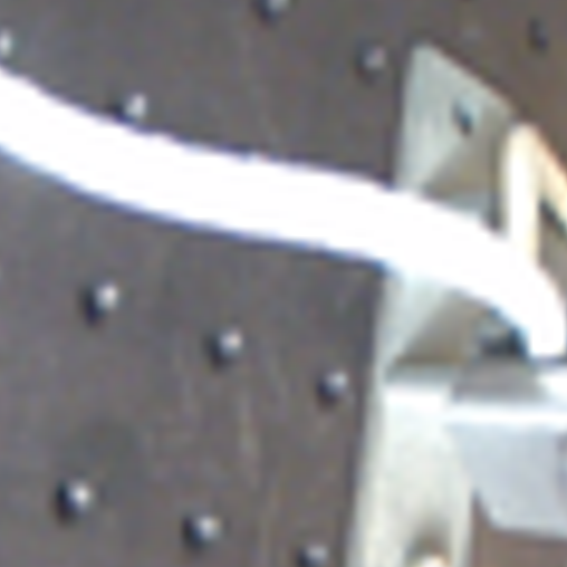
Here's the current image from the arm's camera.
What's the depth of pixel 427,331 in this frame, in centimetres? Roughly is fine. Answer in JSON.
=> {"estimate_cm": 20}
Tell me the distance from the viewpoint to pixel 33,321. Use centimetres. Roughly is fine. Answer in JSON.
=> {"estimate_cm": 15}
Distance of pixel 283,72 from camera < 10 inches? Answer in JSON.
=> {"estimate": true}
